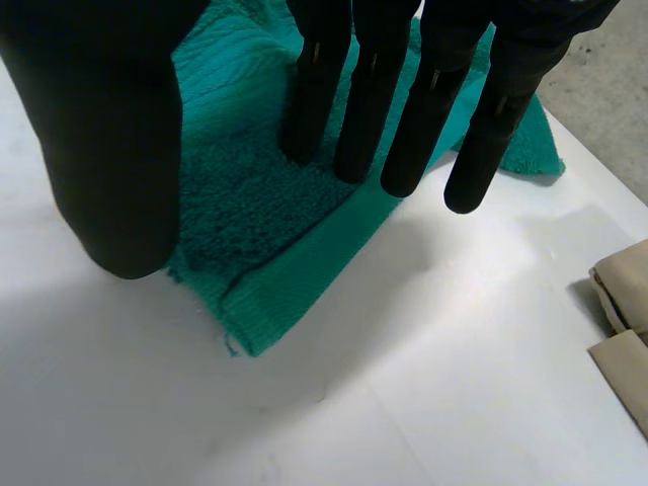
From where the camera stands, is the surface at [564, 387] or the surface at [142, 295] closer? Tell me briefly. Closer: the surface at [142, 295]
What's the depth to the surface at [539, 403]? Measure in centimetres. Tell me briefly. Approximately 14.9 cm.
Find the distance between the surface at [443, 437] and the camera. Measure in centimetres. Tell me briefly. 11.7 cm from the camera.
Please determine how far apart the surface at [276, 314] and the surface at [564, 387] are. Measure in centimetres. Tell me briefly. They're about 13.0 cm apart.
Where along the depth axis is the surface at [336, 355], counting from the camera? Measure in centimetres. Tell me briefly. That's 11.7 cm.
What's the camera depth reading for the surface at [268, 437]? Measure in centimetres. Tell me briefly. Maybe 9.3 cm.
